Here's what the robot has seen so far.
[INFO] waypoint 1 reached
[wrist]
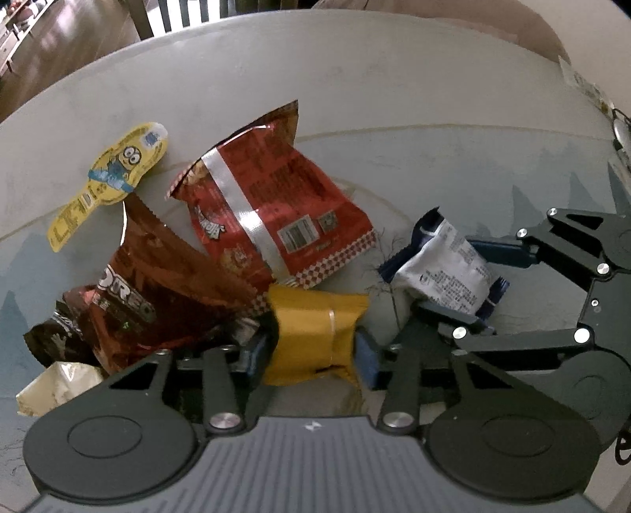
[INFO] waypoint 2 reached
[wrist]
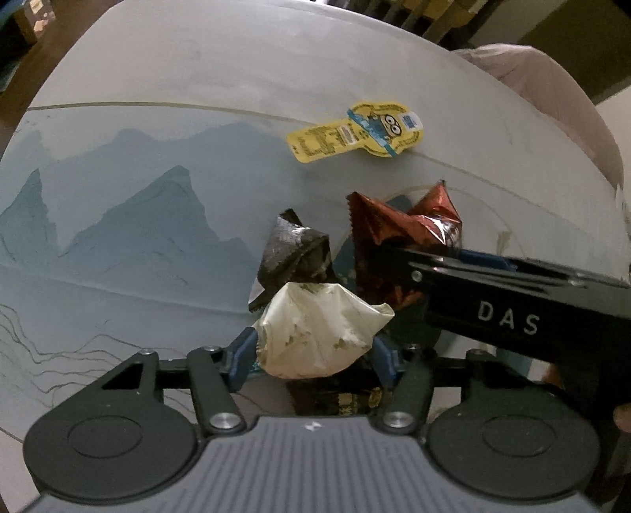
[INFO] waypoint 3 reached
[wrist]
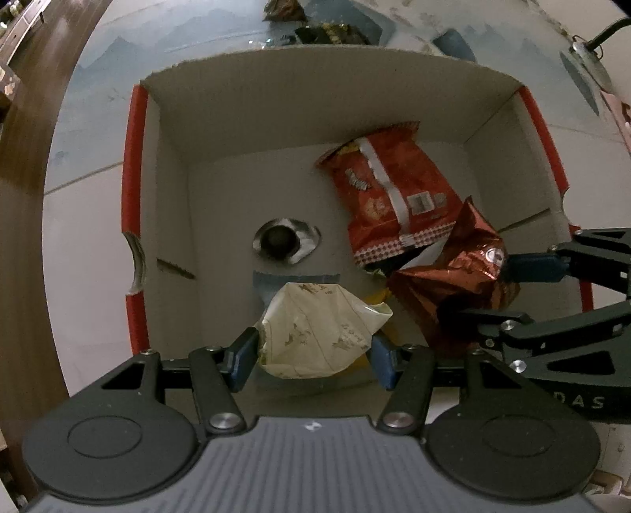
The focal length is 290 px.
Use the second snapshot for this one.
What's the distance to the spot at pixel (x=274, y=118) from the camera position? 7.9 inches.
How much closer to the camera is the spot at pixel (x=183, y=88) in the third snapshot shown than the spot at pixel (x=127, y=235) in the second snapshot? 0.9 inches.
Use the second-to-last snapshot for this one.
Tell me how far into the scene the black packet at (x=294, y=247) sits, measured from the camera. 6.0 inches.
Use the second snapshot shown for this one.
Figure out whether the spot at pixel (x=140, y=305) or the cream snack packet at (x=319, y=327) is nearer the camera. The cream snack packet at (x=319, y=327).
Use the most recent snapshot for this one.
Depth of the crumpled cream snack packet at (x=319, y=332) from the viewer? 5.4 inches.
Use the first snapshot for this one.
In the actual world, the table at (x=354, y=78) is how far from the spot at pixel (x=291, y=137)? 4.2 inches.
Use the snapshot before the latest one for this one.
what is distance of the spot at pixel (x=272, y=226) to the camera 7.5 inches.
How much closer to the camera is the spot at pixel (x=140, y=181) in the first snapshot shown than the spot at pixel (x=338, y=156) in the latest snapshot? 1.3 inches.
